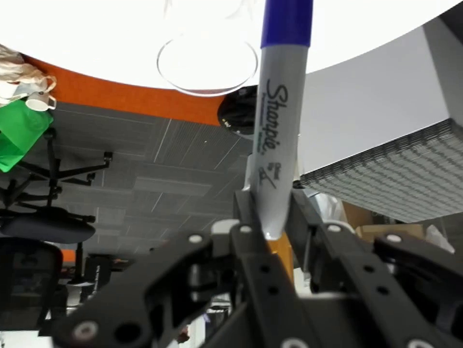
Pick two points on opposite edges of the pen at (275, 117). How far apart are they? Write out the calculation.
Real span ≈ 1.9 cm
Endpoints: (255, 116), (300, 120)
Span in pixels = √((300 - 255)² + (120 - 116)²) = 45 px
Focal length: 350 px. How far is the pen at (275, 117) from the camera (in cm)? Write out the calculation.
Depth = focal length · real span / span in pixels = 350 · 1.9 / 45 = 14.8 cm
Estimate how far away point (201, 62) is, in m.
0.28
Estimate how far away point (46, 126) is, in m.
1.90
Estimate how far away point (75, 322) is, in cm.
8.5
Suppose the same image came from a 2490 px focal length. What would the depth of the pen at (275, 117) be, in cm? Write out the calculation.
Depth = focal length · real span / span in pixels = 2490 · 1.9 / 45 = 105.1 cm
